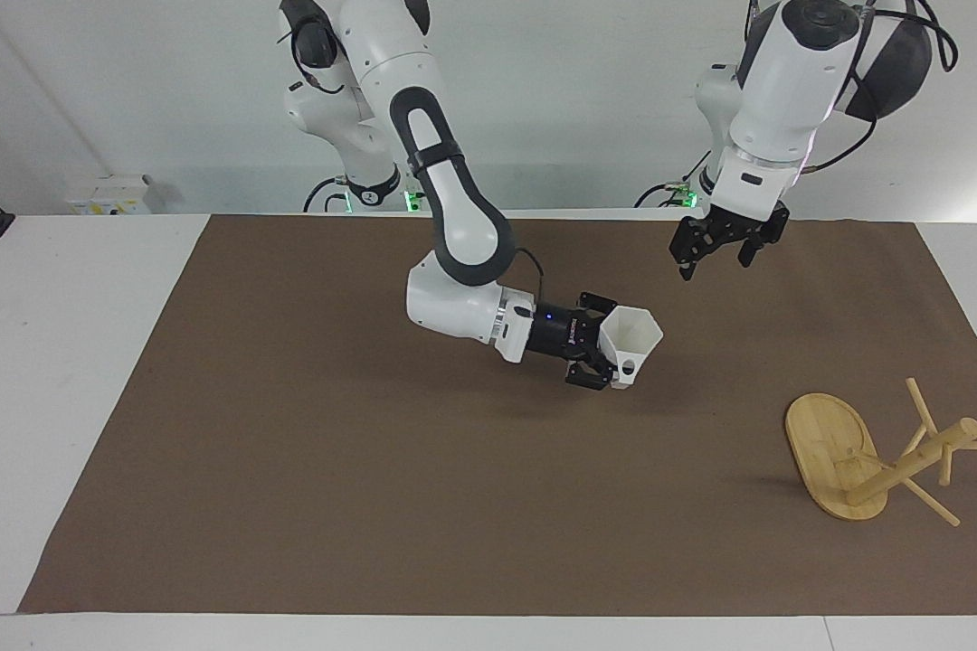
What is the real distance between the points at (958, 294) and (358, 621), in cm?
126.2
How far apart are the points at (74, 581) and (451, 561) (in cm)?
53.0
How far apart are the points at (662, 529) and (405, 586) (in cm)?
38.9
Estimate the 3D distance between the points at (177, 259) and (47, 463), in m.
0.44
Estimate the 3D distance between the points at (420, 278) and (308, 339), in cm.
40.6
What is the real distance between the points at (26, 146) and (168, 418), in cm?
146.0
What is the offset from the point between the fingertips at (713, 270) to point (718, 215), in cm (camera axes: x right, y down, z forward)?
-2.5, -5.6, -10.3
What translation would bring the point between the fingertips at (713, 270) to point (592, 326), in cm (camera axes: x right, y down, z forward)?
-16.4, 7.7, 4.3
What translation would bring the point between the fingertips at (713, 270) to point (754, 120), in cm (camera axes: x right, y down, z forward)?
-2.4, -12.9, -21.3
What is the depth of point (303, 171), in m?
1.88
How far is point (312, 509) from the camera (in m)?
0.86
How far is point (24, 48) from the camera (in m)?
1.50
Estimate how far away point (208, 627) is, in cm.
76.6
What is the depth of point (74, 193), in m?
1.86
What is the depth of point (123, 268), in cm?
113.4
